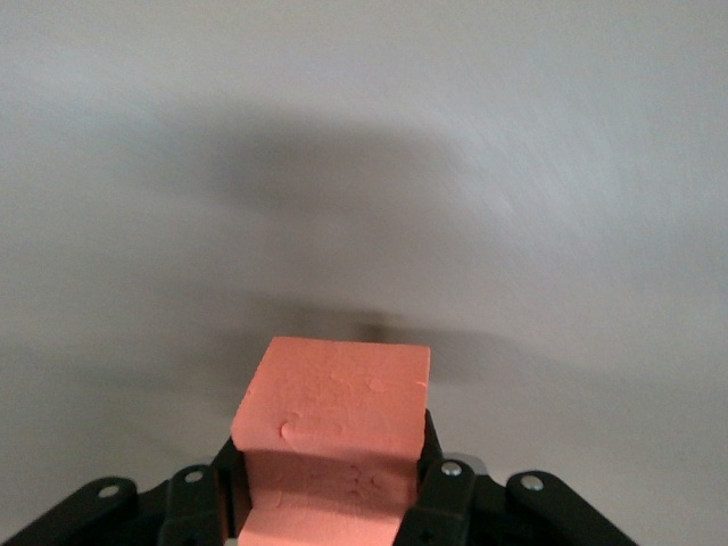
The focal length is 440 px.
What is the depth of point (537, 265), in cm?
20.2
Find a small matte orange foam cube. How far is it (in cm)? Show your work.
Position in the image: (330, 421)
Endpoints: (233, 439), (420, 451)
Span in the image = √((420 - 233)² + (451 - 439)²) = 187 px
Physical span ≈ 5.5 cm
Distance from the camera = focal length × physical span / span in the image = 440 × 5.5 / 187 = 12.9 cm
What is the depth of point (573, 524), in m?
0.093
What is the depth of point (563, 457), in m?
0.223
